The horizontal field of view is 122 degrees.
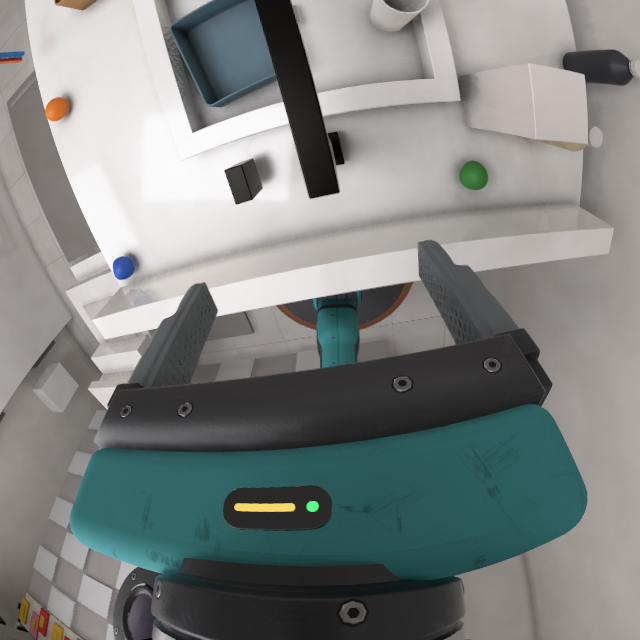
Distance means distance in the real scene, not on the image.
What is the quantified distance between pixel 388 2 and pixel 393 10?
125 millimetres

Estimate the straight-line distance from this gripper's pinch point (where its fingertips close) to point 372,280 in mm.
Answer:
342

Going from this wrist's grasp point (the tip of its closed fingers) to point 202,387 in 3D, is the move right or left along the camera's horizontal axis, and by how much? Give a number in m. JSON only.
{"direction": "left", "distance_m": 0.025}

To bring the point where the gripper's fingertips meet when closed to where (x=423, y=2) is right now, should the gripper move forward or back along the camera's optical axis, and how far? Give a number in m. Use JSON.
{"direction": "forward", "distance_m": 0.072}

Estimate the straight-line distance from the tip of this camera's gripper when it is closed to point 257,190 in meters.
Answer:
0.375

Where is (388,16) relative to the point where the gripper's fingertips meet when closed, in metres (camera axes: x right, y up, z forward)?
(0.100, 0.399, 0.103)

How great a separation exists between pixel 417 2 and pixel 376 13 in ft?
0.213

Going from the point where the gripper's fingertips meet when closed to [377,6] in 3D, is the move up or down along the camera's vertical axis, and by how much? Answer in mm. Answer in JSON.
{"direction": "up", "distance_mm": 411}

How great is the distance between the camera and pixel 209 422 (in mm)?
61

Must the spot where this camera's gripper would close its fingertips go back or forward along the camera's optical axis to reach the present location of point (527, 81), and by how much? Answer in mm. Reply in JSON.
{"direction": "forward", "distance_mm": 61}

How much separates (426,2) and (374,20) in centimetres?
11.1

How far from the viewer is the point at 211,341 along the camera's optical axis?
1909 mm

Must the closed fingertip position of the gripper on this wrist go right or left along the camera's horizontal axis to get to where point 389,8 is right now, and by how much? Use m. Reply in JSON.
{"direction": "right", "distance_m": 0.094}

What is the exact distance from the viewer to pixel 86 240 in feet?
4.617

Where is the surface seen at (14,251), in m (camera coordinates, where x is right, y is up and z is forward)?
(-2.110, 0.473, 1.255)

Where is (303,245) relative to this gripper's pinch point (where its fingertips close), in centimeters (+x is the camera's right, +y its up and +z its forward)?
(-2.6, 11.6, 39.2)

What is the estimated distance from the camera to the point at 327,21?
1.031ft

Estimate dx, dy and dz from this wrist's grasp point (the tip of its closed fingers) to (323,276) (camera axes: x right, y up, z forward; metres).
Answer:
(0.010, 0.048, 0.326)

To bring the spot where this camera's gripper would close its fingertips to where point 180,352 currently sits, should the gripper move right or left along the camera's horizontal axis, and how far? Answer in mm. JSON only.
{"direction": "left", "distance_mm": 54}

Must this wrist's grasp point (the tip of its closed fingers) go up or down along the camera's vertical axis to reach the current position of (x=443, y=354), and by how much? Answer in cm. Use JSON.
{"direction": "down", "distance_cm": 3.0}
